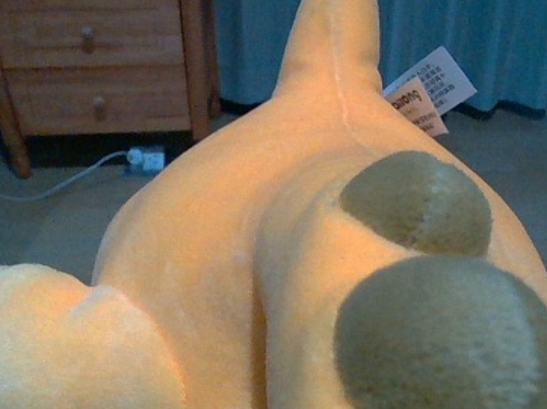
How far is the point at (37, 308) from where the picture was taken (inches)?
Roughly 5.0 in.
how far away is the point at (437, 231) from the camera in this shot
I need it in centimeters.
Roughly 6.9 cm.
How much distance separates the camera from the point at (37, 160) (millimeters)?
Roughly 1471 mm.
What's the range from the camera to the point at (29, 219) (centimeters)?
Roughly 124.2 cm.
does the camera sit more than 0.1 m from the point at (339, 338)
Nope.
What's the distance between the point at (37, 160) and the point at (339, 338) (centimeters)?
Roughly 152.3 cm.
